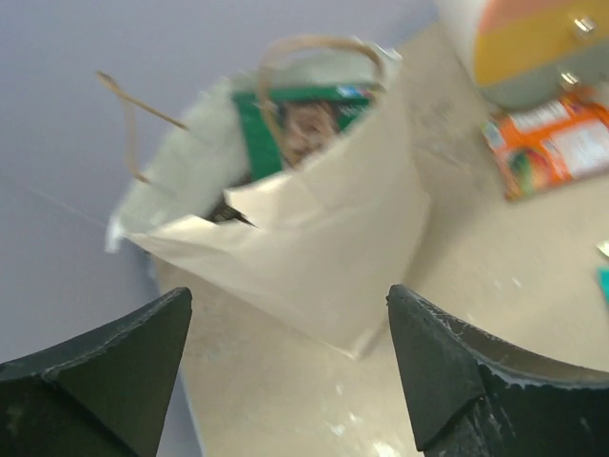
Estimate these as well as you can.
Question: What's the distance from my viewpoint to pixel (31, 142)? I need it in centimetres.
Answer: ~55.3 centimeters

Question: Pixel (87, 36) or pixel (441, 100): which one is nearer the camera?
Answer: Pixel (87, 36)

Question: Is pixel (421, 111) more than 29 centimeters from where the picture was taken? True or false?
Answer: True

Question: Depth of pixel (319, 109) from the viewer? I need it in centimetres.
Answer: ~38.4 centimeters

